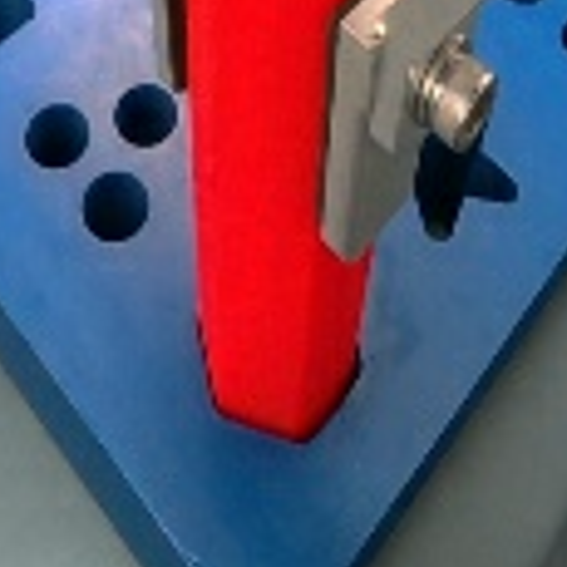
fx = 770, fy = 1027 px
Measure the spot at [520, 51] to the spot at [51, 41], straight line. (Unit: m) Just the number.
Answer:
0.148
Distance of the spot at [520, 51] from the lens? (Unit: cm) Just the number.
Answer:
25.1
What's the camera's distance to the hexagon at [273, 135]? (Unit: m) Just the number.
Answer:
0.139
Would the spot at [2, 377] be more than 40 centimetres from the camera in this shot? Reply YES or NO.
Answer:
NO
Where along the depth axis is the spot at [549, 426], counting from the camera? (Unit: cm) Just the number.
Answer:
25.2
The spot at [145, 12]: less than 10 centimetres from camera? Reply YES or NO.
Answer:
NO
